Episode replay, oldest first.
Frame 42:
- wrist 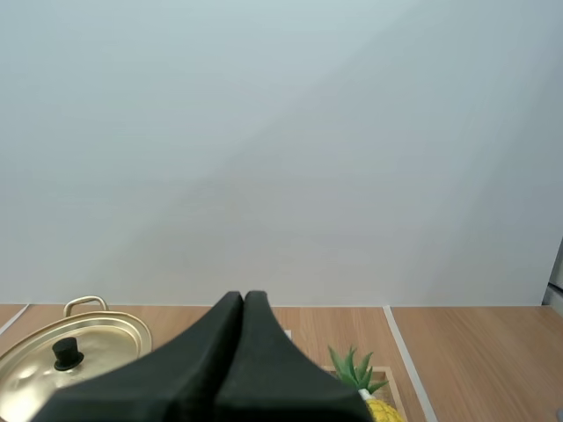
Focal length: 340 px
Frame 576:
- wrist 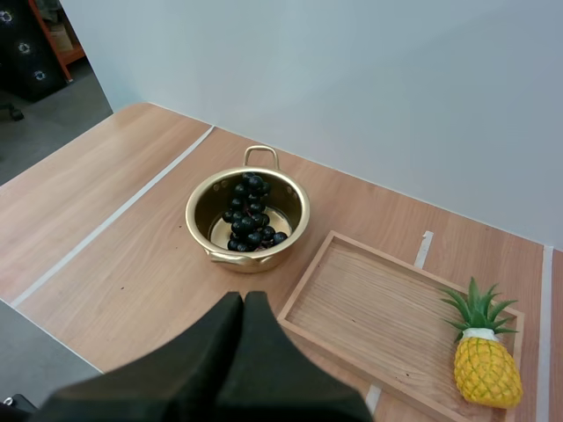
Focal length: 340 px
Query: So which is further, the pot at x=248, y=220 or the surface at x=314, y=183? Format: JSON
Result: {"result": "surface at x=314, y=183"}
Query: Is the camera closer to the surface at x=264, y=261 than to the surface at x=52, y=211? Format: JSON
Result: {"result": true}
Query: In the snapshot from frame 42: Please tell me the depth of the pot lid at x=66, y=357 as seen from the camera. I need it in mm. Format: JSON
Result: {"result_mm": 355}
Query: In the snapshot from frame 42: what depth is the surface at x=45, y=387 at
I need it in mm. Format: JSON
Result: {"result_mm": 341}
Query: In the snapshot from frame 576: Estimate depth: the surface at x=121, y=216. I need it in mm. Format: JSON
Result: {"result_mm": 539}
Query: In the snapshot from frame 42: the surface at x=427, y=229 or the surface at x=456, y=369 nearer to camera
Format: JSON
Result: {"result": "surface at x=456, y=369"}
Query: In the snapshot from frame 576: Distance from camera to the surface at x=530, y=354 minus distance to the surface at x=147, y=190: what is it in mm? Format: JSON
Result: {"result_mm": -176}
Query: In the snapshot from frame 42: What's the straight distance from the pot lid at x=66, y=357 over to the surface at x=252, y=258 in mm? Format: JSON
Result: {"result_mm": 273}
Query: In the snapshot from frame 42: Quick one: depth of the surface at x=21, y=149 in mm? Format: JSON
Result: {"result_mm": 479}
